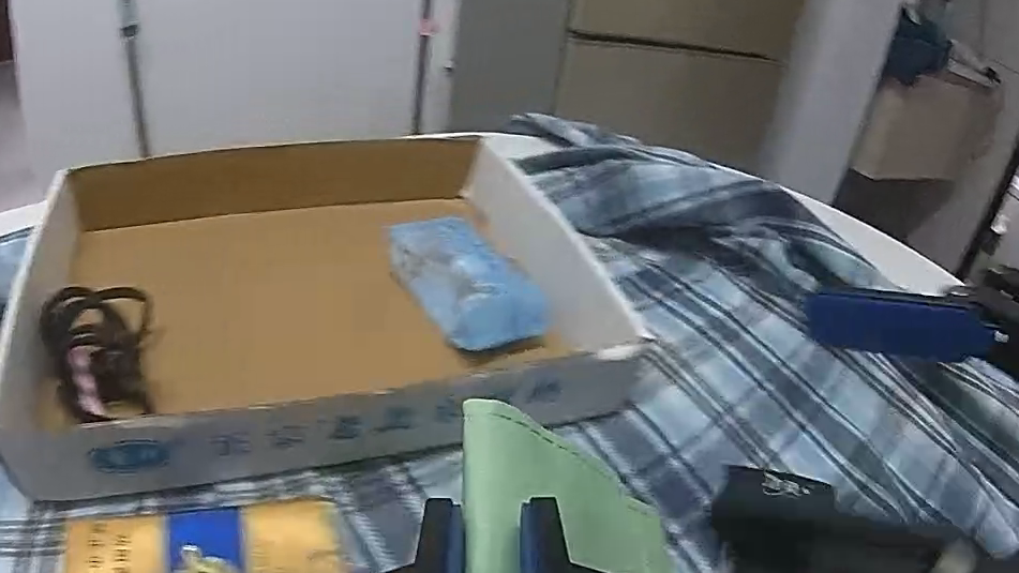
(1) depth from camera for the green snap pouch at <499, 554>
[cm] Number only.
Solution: 12.0
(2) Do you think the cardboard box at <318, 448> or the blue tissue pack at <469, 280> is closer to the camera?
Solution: cardboard box
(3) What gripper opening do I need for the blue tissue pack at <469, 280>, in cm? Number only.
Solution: 4.2
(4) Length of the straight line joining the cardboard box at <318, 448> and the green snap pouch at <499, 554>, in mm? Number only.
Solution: 113
